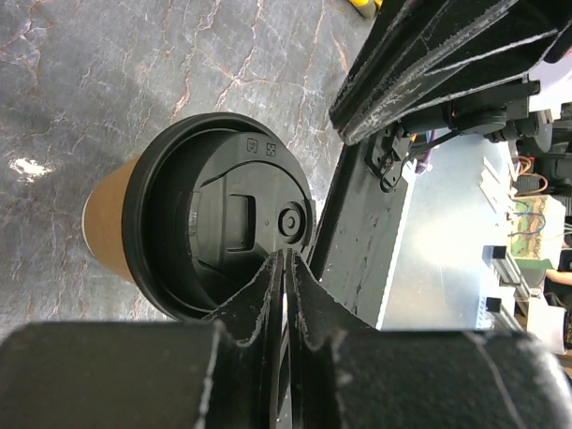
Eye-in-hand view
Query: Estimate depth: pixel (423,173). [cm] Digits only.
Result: 52.3
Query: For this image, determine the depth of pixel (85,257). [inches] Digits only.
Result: 7.9
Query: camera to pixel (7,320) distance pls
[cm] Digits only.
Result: 17.4
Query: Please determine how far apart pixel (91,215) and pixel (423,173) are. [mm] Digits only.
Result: 454
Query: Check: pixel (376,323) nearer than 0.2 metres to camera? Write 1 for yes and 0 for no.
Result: 0
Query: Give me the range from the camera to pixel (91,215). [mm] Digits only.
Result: 181
